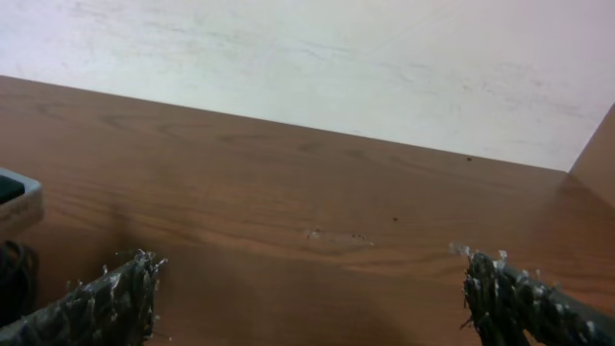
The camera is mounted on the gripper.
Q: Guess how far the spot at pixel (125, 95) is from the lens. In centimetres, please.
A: 59.2 centimetres from the camera.
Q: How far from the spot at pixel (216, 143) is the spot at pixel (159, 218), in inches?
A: roughly 7.5 inches
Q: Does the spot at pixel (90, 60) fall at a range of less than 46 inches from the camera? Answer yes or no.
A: yes
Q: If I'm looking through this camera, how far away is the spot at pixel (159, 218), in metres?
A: Around 0.337 metres.
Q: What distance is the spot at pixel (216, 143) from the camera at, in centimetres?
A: Looks like 50.0 centimetres.
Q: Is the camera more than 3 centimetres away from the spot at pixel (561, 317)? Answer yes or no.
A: yes
